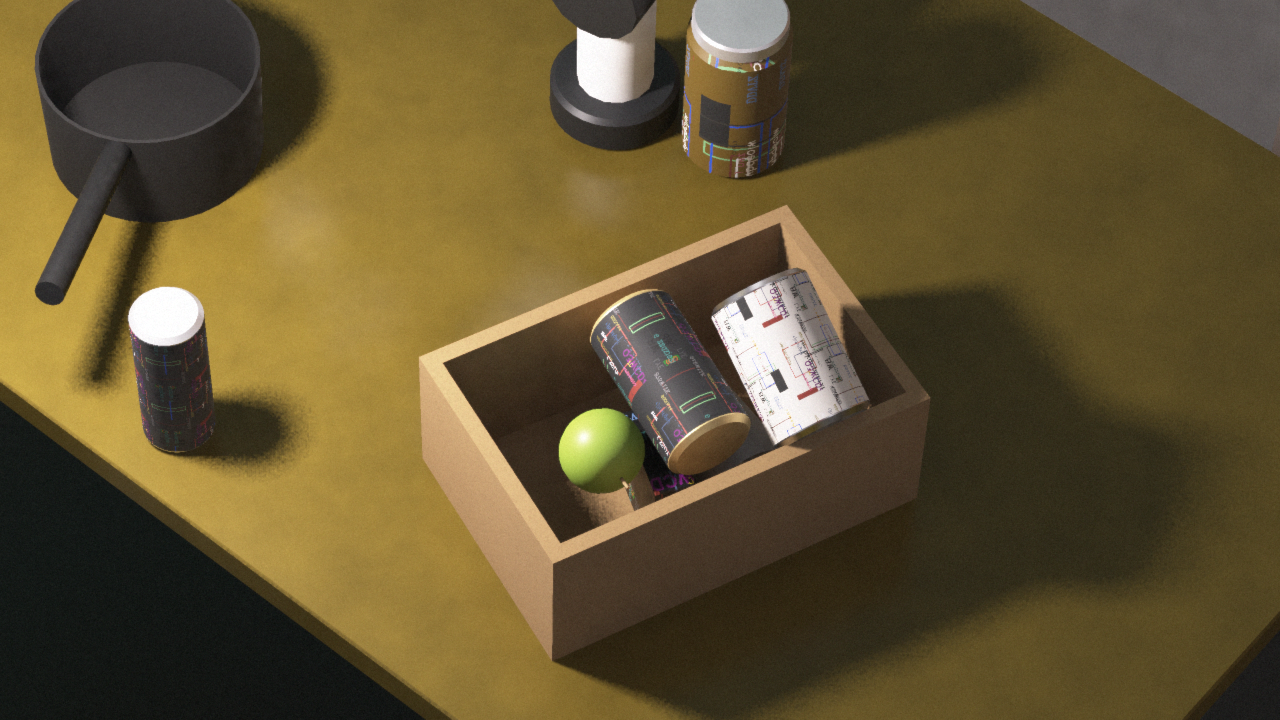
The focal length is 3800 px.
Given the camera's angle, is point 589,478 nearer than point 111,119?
Yes

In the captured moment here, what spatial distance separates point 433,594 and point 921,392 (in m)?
0.374

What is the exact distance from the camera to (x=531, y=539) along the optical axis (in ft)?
8.498

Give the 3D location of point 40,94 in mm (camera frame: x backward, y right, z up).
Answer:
(-2857, -451, 200)

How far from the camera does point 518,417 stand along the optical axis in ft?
9.079

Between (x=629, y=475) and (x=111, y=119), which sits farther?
(x=111, y=119)

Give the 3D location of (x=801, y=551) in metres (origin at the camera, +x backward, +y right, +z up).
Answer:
(-2.723, 0.116, -0.137)

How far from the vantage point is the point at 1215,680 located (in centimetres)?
266.4

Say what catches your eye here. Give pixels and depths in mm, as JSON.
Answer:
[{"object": "pot", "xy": [146, 114], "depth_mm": 2957}]

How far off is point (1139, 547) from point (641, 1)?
0.546 metres

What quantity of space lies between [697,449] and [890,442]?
0.471ft

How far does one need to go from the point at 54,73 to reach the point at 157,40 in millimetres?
95

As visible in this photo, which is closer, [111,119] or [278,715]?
[111,119]

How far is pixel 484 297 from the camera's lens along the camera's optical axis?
9.379ft

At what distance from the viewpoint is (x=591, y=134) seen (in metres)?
2.937

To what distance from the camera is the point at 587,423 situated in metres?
2.642

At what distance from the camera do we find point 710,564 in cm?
267.3

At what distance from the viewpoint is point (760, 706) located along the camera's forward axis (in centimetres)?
264.1
